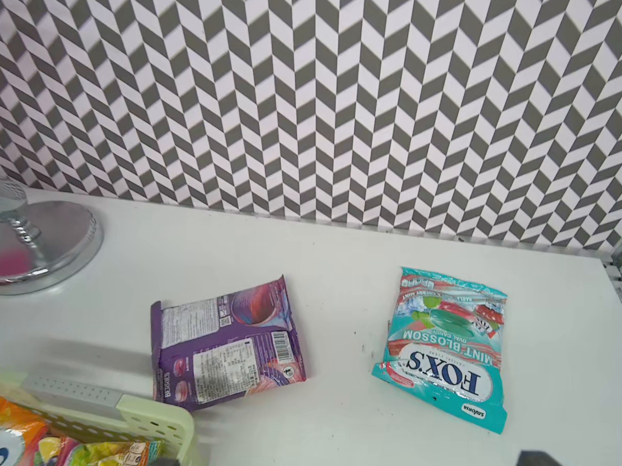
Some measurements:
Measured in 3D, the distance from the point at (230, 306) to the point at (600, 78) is 49 centimeters.
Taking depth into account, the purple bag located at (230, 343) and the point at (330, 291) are 15 centimeters apart.
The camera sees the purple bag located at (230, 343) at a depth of 37 centimeters.
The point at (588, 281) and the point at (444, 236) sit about 20 centimeters from each other.
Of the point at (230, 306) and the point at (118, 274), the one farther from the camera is the point at (118, 274).
